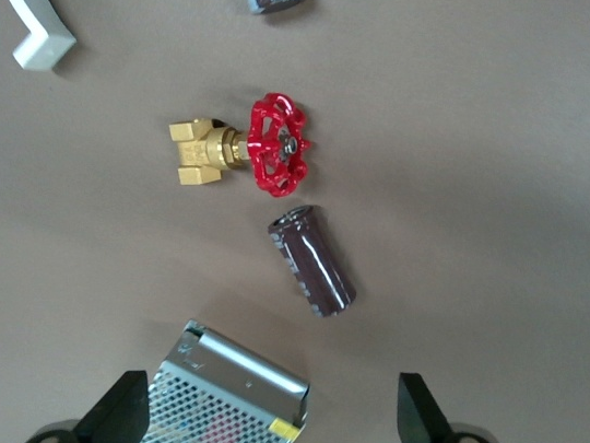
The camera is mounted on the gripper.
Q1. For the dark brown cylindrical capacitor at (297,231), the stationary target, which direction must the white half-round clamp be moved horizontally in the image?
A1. right

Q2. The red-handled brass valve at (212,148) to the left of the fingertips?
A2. Yep.

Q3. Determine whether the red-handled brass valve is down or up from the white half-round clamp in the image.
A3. down

